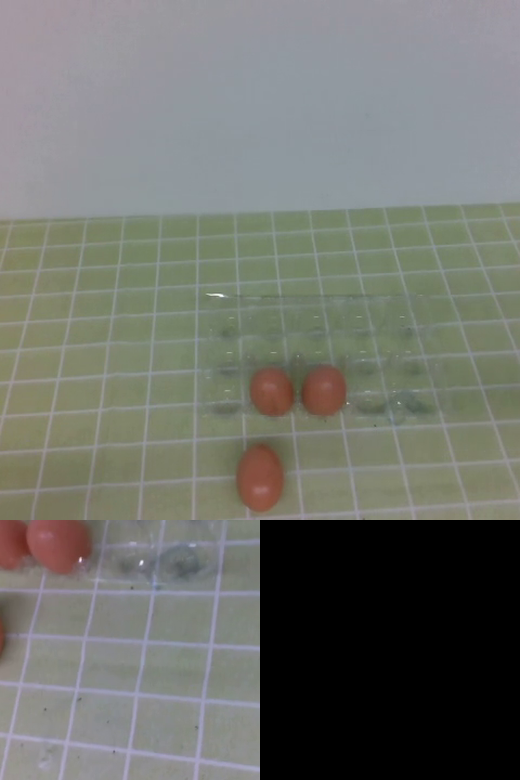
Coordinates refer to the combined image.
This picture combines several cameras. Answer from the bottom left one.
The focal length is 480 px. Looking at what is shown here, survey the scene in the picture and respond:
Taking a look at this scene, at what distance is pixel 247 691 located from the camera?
1.013 feet

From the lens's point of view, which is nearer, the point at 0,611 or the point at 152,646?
the point at 152,646

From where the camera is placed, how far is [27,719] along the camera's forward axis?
1.186 feet

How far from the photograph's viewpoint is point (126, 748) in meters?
0.33

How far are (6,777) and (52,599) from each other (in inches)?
5.52

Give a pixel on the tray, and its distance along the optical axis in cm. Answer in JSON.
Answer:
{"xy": [174, 559], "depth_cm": 35.5}

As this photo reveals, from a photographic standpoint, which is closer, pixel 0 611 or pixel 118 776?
pixel 118 776

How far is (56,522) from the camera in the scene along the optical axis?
0.34m

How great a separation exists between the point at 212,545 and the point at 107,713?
5.68 inches

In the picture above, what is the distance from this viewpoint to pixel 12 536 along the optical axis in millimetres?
359

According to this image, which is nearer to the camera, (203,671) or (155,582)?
(203,671)

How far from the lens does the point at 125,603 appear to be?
1.178 ft

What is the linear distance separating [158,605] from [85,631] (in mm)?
59

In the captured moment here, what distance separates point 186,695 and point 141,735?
4.1cm

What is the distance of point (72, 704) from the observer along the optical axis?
351 millimetres

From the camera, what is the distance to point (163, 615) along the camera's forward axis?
1.135ft

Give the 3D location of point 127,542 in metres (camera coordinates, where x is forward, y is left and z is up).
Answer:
(0.373, 0.002, 0.083)

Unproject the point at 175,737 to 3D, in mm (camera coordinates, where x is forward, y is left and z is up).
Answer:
(318, -31, -59)
